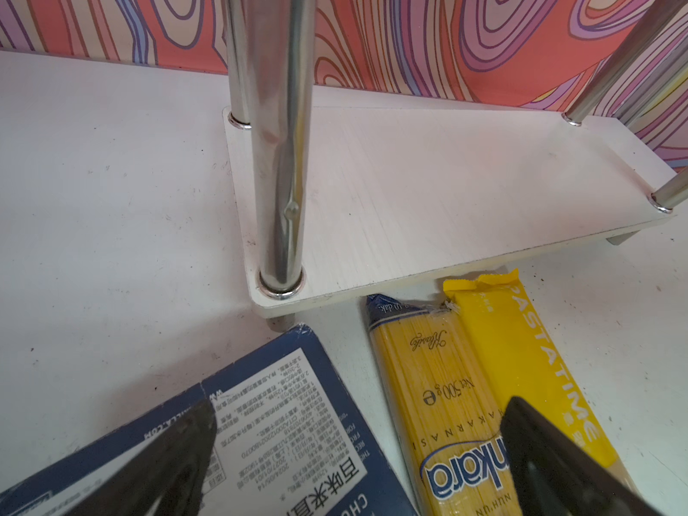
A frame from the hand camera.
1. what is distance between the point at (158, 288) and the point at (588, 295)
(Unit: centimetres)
Estimated: 45.3 centimetres.
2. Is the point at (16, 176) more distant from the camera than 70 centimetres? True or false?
false
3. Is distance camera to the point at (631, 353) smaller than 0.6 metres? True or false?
true
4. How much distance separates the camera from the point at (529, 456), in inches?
It's roughly 3.0 inches from the lens.
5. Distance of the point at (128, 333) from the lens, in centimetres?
About 21.6 centimetres from the camera.
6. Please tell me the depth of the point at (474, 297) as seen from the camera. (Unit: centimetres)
27.1 centimetres or so.
